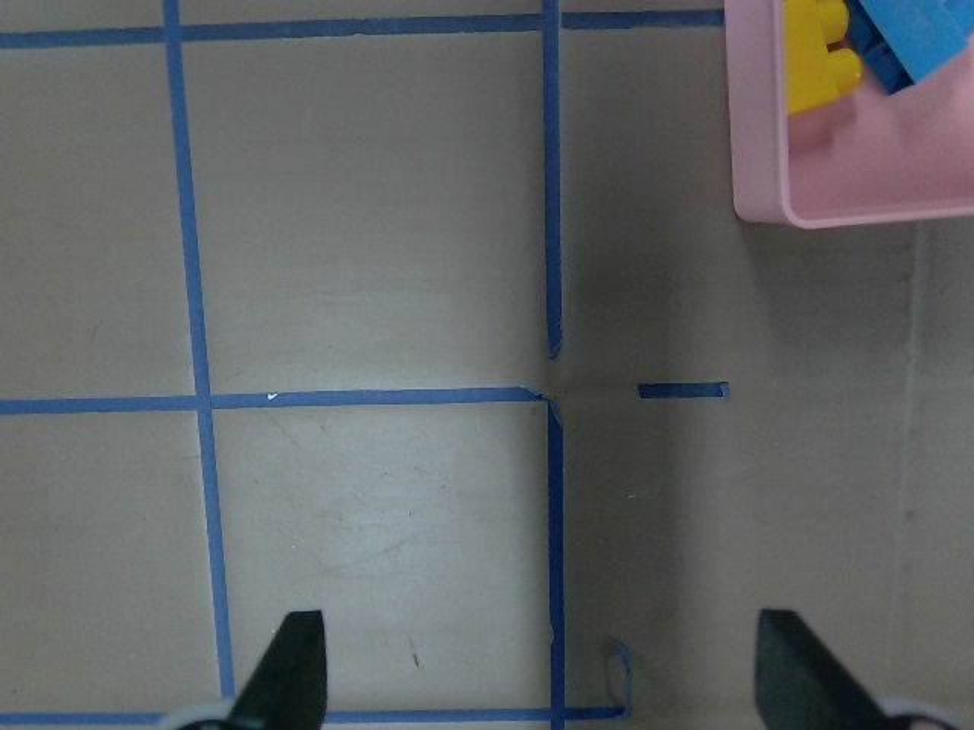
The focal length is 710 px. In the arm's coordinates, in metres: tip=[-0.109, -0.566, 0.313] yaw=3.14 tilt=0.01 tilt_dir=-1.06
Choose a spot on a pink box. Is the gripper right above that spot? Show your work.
Pink box: pixel (868, 158)
Where the gripper would land: (515, 402)
Offset right in the picture ≈ 0.230 m
Offset up in the picture ≈ 0.155 m
Picture right, in the arm's axes = (cos(yaw), sin(yaw)) = (cos(3.14), sin(3.14)) = (-1.000, 0.002)
Picture up, in the arm's axes = (-sin(yaw), cos(yaw)) = (-0.002, -1.000)
Move = offset right × picture right + offset up × picture up = 0.230 × (-1.000, 0.002) + 0.155 × (-0.002, -1.000) = (-0.230, -0.155) m
New position = tip + move = (-0.109, -0.566) + (-0.230, -0.155) = (-0.339, -0.721) m
Distance to move = √((-0.230)² + (-0.155)²) = 0.277 m
Lined up (within 0.02 m)? 0.277 ≥ 0.02, so no
